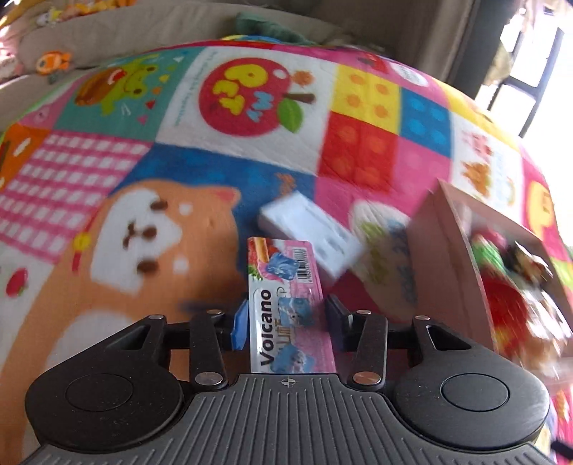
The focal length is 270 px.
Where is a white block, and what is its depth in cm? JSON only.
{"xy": [307, 233], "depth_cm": 20.5}
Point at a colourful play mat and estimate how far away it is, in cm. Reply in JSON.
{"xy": [178, 171], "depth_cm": 25.2}
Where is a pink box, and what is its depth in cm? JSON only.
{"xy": [444, 264], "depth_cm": 18.1}
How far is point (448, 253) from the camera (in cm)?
18.0
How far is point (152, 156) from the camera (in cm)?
26.5
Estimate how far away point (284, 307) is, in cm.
13.4
